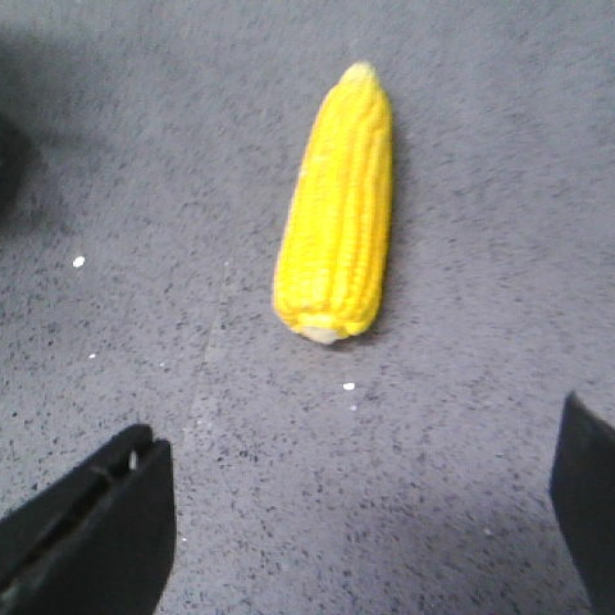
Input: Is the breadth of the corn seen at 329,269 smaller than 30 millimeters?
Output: no
